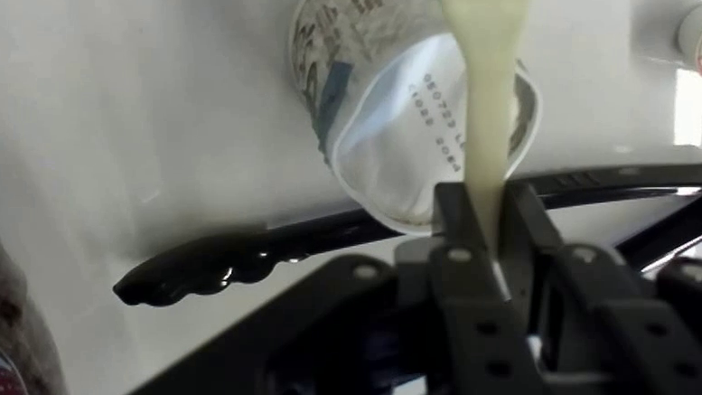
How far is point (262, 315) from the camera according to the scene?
11.0cm

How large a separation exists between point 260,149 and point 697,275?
21.9 cm

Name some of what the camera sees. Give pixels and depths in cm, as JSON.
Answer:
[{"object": "speckled cup", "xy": [392, 130], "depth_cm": 19.7}, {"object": "pale yellow fork", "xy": [489, 4], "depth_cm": 16.5}]

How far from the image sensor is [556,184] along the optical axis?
12.11 inches

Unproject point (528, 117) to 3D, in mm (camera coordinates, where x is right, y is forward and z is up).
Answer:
(52, 193, 24)

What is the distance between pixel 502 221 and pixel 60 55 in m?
0.212

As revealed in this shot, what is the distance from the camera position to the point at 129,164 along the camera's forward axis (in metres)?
0.306

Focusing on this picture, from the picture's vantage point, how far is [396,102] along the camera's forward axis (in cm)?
19.2

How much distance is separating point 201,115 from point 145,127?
26mm

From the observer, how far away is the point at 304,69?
25.7 centimetres

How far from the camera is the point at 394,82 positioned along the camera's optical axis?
18.8cm

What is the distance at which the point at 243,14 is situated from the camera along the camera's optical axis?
0.920 feet

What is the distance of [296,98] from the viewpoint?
0.978 feet

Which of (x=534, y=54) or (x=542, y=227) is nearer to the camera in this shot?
(x=542, y=227)

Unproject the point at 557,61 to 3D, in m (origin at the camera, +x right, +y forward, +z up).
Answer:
(0.095, 0.299, 0.062)

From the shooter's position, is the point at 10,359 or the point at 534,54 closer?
the point at 10,359

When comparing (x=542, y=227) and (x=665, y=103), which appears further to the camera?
(x=665, y=103)

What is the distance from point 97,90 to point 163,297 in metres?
0.096
